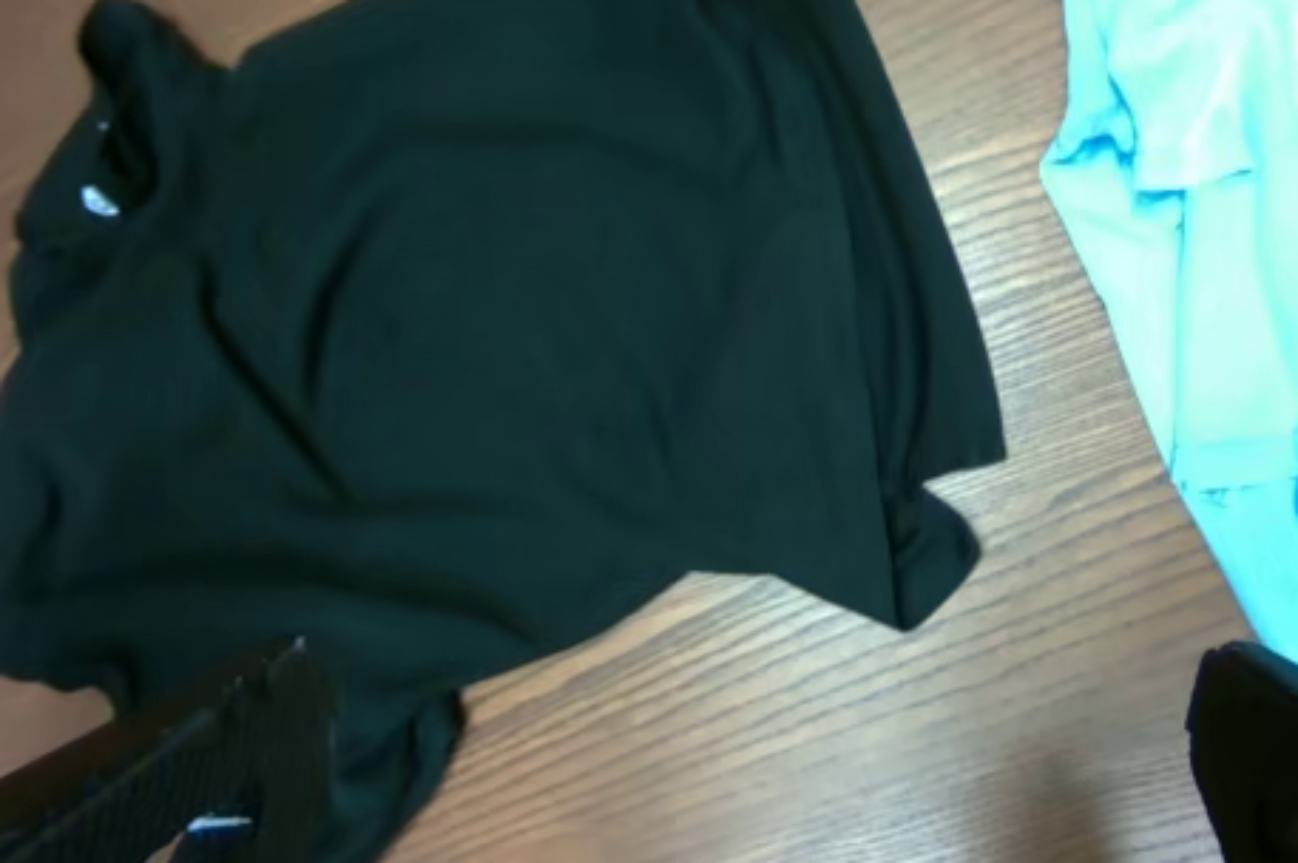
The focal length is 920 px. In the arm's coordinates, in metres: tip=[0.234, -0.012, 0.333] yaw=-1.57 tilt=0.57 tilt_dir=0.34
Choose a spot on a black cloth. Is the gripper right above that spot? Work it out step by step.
Black cloth: at (498, 330)
Where the gripper would land: (916, 505)
Gap right in the picture ≈ -0.220 m
Gap up in the picture ≈ 0.088 m
Picture right, in the arm's axes = (cos(yaw), sin(yaw)) = (cos(-1.57), sin(-1.57)) = (0.001, -1.000)
Picture up, in the arm's axes = (-sin(yaw), cos(yaw)) = (1.000, 0.001)
Move = gap right × picture right + gap up × picture up = -0.220 × (0.001, -1.000) + 0.088 × (1.000, 0.001) = (0.088, 0.220) m
Goal = tip + move = (0.234, -0.012) + (0.088, 0.220) = (0.322, 0.208) m
Length of the move = √(0.088² + 0.220²) = 0.237 m
Lined up (within 0.02 m)? 0.237 ≥ 0.02, so no
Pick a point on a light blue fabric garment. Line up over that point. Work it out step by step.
Light blue fabric garment: at (1273, 183)
Where the gripper would land: (916, 505)
Gap right in the picture ≈ 0.156 m
Gap up in the picture ≈ 0.141 m
Picture right, in the arm's axes = (cos(yaw), sin(yaw)) = (cos(-1.57), sin(-1.57)) = (0.001, -1.000)
Picture up, in the arm's axes = (-sin(yaw), cos(yaw)) = (1.000, 0.001)
Move = gap right × picture right + gap up × picture up = 0.156 × (0.001, -1.000) + 0.141 × (1.000, 0.001) = (0.141, -0.156) m
Goal = tip + move = (0.234, -0.012) + (0.141, -0.156) = (0.375, -0.168) m
Length of the move = √(0.141² + (-0.156)²) = 0.210 m
Lined up before the move (within 0.02 m)? 0.210 ≥ 0.02, so no
